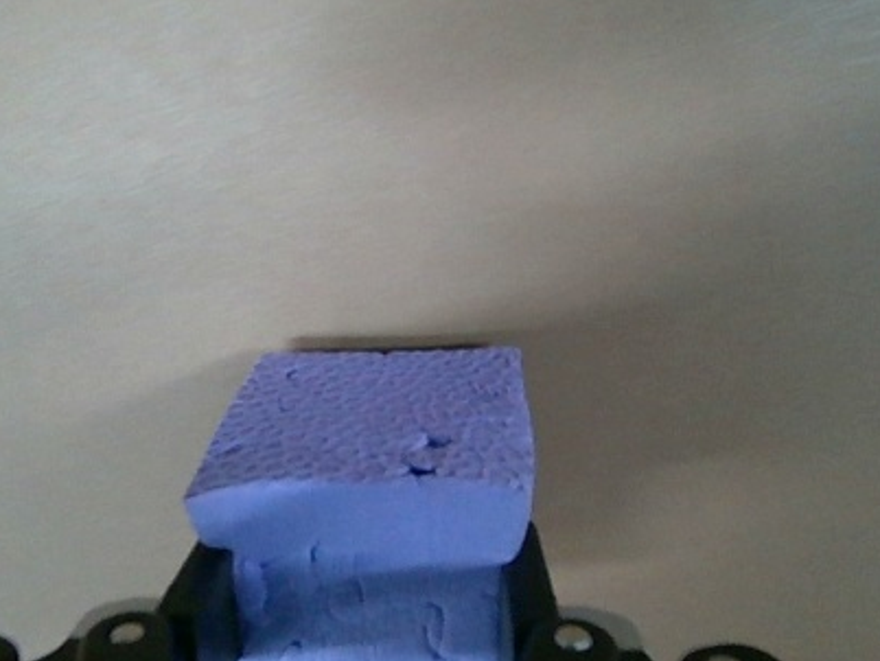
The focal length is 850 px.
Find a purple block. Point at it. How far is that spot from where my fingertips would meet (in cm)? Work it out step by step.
Where the fingertips would meet: at (371, 590), depth ≈ 16.4 cm
Purple block: at (386, 458), depth ≈ 14.4 cm
Ahead = object depth − fingertip depth = 14.4 − 16.4 = -2.0 cm
Right of the fingertips ≈ 0.4 cm
Down from the fingertips ≈ -3.0 cm
Total distance = √(ahead² + right² + down²) = √((-2.0)² + 0.4² + (-3.0)²) = 3.6 cm
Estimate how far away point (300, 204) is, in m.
0.197
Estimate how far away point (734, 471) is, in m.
0.208
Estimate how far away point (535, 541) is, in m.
0.148
